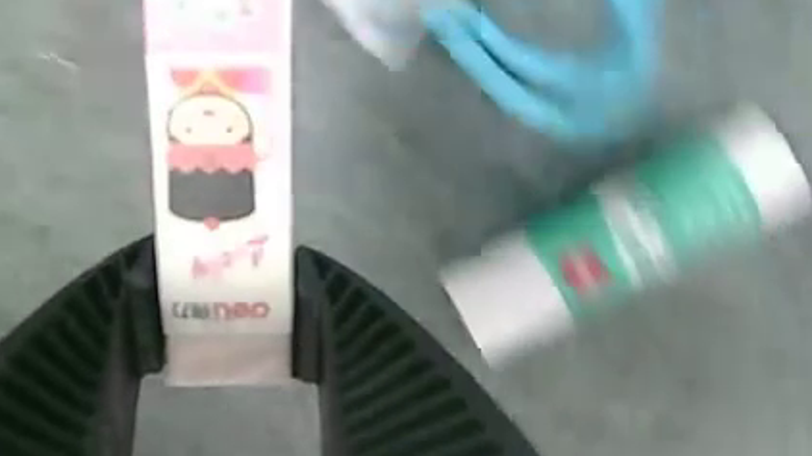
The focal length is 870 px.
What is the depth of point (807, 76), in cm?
20.6
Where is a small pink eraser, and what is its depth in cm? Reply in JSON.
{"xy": [212, 114], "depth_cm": 11.3}
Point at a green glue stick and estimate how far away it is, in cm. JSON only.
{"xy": [632, 229], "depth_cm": 19.5}
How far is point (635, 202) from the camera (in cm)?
19.8
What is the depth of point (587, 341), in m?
0.22
